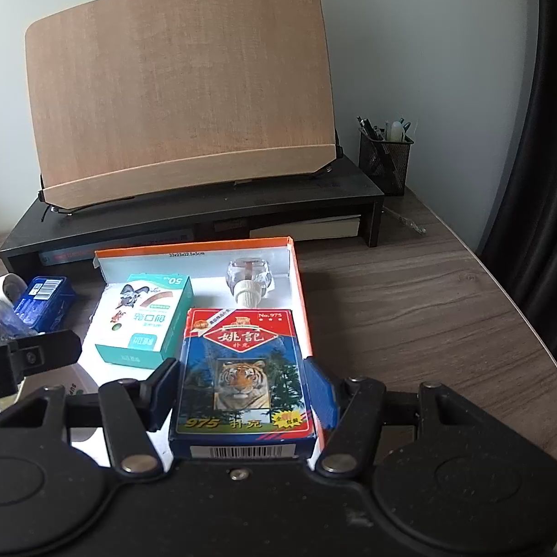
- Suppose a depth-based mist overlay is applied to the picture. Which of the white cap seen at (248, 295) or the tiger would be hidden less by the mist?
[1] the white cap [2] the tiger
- [2]
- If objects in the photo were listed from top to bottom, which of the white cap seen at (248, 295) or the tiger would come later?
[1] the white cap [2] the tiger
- [2]
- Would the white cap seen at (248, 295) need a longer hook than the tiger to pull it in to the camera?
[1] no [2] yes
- [2]
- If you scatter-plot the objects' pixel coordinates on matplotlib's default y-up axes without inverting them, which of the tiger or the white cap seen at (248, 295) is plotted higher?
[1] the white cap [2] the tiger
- [2]
